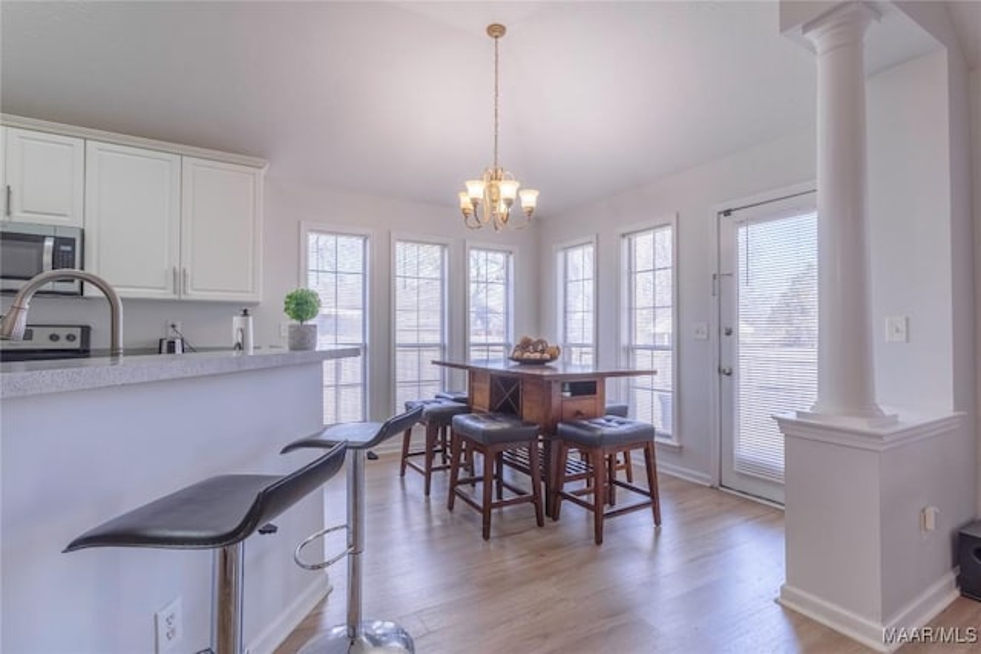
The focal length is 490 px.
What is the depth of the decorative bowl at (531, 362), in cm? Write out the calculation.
Opposite edges: (509, 360), (553, 362)
Physical size ~ 29.8 cm
Apparent size = sqrt((553 - 509)**2 + (362 - 360)**2) = 44 px
Distance = focal length * physical size / apparent size = 490 * 29.8 / 44 = 331.9 cm
